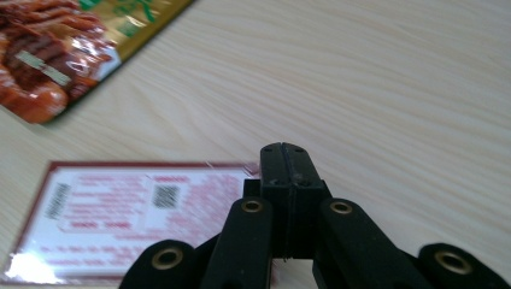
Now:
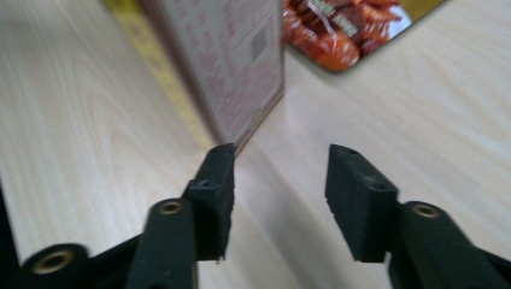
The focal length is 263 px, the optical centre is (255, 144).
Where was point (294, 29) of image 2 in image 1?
[6, 89]
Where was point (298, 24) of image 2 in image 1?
[10, 84]
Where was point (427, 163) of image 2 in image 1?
[120, 187]
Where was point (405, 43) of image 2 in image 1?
[119, 80]
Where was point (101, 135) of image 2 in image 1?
out of view
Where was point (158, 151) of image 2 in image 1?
out of view
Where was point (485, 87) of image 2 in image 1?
[177, 106]
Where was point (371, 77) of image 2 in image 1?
[84, 119]
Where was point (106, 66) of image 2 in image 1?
out of view
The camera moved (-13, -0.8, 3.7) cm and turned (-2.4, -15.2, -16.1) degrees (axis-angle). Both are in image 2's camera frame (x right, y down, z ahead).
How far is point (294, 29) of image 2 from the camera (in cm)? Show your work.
In image 1: (6, 89)
Lens distortion: small
Without the rotation = (6, 89) rotated by (2.4, 15.2, 16.1) degrees = (132, 40)
Disparity in x = 132 - 294 = -162 px
Pixels from centre = 132 - 255 = -123 px
Depth = (focal length × move right - pixels from centre × move ahead) / disparity = (263 × (-13) - (-123) × 3.7) / (-162) = (-3419 - (-455.1)) / (-162) = -2963.9 / (-162) = 18.3 cm
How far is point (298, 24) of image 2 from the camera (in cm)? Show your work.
In image 1: (10, 84)
Lens distortion: small
Without the rotation = (10, 84) rotated by (2.4, 15.2, 16.1) degrees = (136, 36)
Disparity in x = 136 - 298 = -162 px
Pixels from centre = 136 - 255 = -119 px
Depth = (focal length × move right - pixels from centre × move ahead) / disparity = (263 × (-13) - (-119) × 3.7) / (-162) = (-3419 - (-440.3)) / (-162) = -2978.7 / (-162) = 18.4 cm
